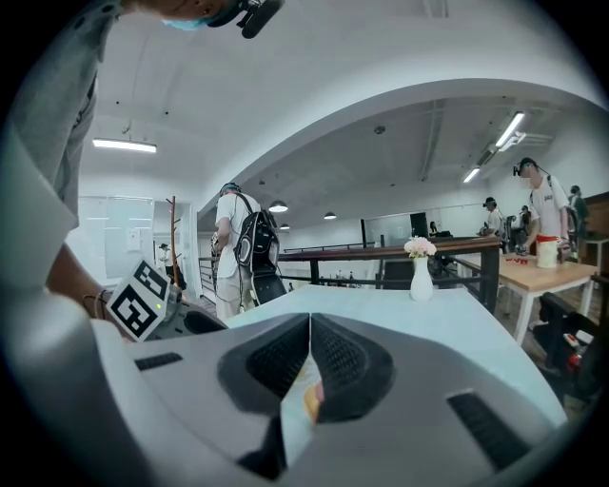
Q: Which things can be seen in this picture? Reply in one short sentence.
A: There are gripper jaws, tables, a vase of flowers, a railing, ceiling lights, a backpack and several people.
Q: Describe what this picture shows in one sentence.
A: A fisheye view over a grey gripper shows a pale tabletop with a white vase of pink flowers, in a bright room where several people stand near a railing and other tables.
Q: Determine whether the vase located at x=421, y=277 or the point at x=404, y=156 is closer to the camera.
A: The vase located at x=421, y=277
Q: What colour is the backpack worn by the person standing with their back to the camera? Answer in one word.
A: Black
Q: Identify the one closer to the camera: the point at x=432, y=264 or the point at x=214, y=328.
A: The point at x=214, y=328
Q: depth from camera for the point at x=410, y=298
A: 0.583 m
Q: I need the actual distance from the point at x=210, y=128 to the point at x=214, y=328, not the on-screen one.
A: 3.599 m
